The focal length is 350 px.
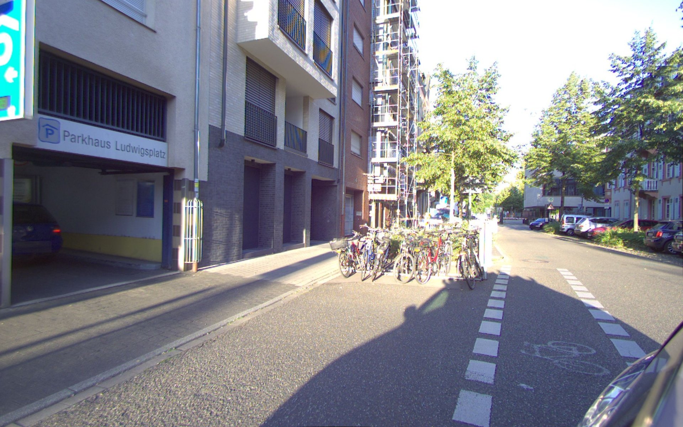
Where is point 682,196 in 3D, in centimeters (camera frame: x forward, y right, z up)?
(2550, 2497, 87)

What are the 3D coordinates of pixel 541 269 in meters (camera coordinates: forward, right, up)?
(9.25, 5.36, -1.53)

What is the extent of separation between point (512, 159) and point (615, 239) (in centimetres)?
677

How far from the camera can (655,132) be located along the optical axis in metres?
18.4

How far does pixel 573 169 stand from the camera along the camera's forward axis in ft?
105

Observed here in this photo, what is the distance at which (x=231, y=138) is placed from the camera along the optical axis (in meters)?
9.44

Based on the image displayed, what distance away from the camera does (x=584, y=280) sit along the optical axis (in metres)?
7.63

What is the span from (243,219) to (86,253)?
399 centimetres

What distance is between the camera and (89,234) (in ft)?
31.1

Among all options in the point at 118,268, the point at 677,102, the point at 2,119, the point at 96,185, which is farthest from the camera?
the point at 677,102

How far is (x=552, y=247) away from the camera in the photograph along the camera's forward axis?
15798mm

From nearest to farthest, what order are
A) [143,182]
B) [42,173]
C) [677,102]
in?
1. [143,182]
2. [42,173]
3. [677,102]

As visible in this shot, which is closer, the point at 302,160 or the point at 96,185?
the point at 96,185

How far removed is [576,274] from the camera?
27.8 ft

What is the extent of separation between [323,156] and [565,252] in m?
10.4

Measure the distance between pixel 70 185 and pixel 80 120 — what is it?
3.38 meters

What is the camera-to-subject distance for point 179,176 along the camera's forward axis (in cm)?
802

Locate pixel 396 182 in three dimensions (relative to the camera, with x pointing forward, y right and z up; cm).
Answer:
(2323, 393, 171)

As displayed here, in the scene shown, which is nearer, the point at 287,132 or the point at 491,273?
the point at 491,273

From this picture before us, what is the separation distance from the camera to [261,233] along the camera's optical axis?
38.8 ft

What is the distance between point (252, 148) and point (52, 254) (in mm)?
5295

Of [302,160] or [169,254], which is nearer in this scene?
[169,254]

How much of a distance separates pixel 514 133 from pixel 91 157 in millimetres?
21028
